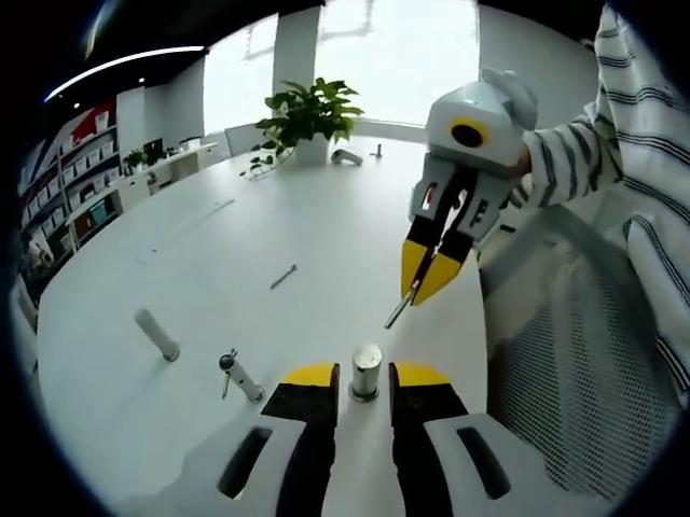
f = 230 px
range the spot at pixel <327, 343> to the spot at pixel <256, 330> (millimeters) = 80
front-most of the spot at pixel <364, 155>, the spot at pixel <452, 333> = spot at pixel <452, 333>
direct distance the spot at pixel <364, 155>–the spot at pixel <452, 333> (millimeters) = 956
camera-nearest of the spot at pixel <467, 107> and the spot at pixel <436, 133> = spot at pixel <467, 107>
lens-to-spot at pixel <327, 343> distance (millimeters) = 217
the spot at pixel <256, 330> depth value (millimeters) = 222
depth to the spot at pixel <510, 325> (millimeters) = 254
